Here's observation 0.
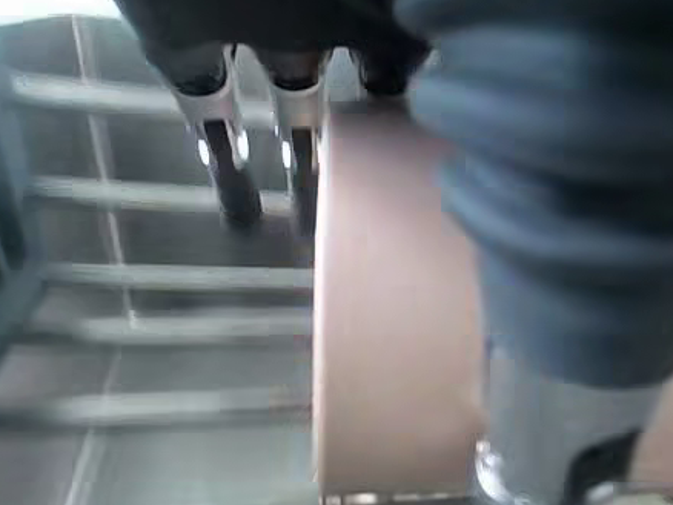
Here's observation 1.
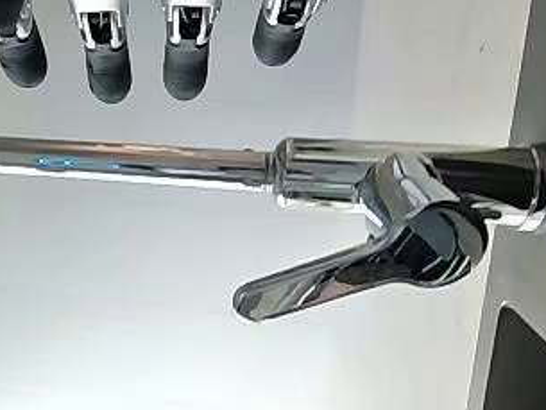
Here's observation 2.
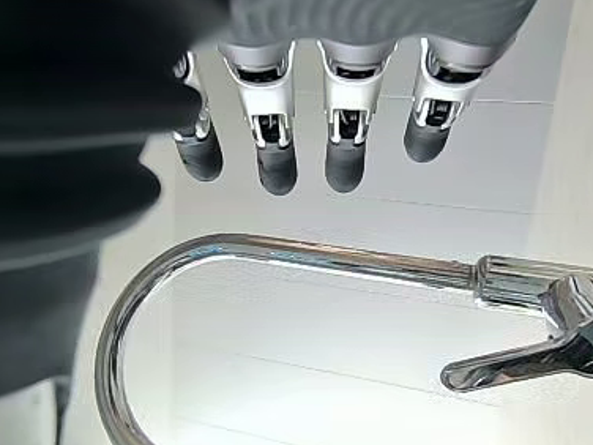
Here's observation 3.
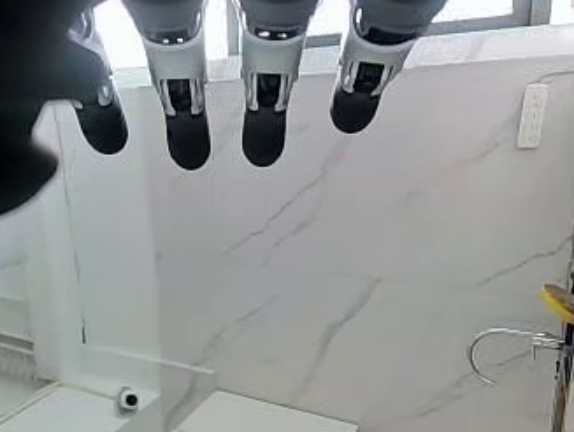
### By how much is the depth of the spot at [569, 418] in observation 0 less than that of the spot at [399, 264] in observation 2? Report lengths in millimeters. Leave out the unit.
342

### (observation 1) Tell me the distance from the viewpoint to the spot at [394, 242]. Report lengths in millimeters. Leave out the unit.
279

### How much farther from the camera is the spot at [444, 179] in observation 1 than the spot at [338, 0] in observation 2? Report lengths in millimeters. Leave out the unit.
256

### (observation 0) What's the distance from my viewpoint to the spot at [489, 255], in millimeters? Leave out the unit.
59

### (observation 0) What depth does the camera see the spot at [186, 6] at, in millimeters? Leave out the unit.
82

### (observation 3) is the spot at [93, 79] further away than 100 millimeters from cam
no

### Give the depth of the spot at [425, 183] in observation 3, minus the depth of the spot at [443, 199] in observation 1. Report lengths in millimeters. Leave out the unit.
1922

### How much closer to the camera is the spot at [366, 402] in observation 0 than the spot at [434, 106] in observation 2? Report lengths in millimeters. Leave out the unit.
66

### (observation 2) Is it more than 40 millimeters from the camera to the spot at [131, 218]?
yes

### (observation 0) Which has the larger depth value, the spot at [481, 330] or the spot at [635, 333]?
spot at [481, 330]

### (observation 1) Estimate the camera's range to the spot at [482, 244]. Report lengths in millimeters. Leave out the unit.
287

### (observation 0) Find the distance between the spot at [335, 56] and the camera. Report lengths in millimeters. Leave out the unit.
131

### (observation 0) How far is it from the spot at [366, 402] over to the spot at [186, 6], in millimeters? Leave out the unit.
76

